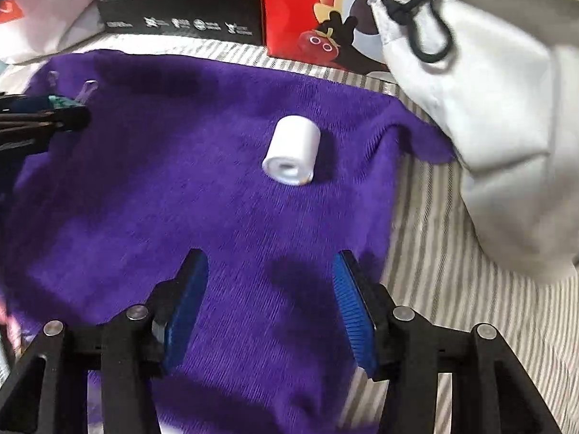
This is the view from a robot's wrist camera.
Grasp planning: width of the small white paper roll?
a: 3 cm
b: 6 cm
a
Which one's nearer, the small white paper roll or the pale grey drawstring pouch?
a: the pale grey drawstring pouch
b: the small white paper roll
a
Along whichever side is longest, how long is the small white paper roll?
a: 8 cm
b: 4 cm
c: 2 cm
d: 14 cm
b
